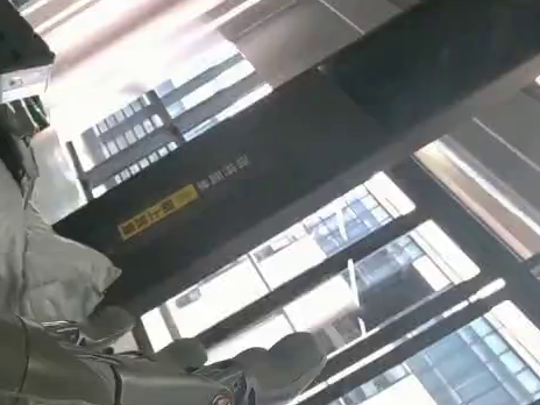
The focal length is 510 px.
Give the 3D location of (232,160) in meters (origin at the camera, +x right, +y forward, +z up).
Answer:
(-0.042, 0.543, 0.045)

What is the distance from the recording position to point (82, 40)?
12.336 ft

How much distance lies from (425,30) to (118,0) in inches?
147.20

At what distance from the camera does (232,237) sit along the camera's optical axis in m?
0.495

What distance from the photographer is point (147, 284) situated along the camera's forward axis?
48.4 centimetres

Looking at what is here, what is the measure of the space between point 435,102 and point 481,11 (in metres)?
0.128

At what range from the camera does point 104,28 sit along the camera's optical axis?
3777 mm

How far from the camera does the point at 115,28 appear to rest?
3.780 meters

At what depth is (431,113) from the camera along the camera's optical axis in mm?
528

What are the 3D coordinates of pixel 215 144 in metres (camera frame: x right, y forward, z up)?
(-0.062, 0.559, 0.064)

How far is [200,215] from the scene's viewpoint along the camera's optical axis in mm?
515

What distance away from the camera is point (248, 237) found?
1.643ft

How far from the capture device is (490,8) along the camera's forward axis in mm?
577

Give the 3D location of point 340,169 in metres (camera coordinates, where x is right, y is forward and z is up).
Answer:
(0.066, 0.513, 0.032)

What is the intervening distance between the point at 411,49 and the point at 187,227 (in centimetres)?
30.5

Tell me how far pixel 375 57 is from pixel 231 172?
0.202m
